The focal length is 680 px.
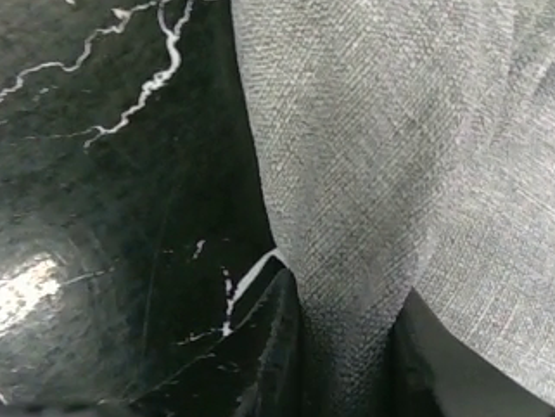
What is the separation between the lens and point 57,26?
13.6cm

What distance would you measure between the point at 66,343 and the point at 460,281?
8.7 centimetres

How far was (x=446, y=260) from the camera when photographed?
0.501 feet

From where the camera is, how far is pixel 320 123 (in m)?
0.123

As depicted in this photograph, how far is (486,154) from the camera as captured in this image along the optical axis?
14.9 centimetres

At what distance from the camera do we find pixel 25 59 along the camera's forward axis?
0.446 feet

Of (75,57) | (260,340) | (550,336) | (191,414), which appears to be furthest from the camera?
(550,336)

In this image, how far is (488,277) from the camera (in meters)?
0.155

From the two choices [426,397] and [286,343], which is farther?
[286,343]

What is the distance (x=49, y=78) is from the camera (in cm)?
13.8

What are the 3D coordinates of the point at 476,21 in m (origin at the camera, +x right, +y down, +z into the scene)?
(0.039, -0.036, 0.128)

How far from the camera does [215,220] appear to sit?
0.486ft

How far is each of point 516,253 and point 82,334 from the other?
0.324ft

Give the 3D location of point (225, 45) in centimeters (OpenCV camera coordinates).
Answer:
(-1.0, -3.4, 14.3)

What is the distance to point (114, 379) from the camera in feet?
0.491

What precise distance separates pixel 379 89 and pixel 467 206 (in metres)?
0.044

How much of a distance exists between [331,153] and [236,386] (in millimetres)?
51

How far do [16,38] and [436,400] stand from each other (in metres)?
0.104

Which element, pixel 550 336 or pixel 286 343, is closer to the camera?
pixel 286 343

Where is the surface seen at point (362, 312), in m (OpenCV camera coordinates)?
(0.016, 0.019, 0.125)

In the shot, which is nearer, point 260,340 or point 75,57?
point 260,340

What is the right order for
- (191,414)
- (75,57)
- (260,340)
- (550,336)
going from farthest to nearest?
(550,336) → (75,57) → (260,340) → (191,414)

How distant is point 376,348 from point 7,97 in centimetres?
8.6
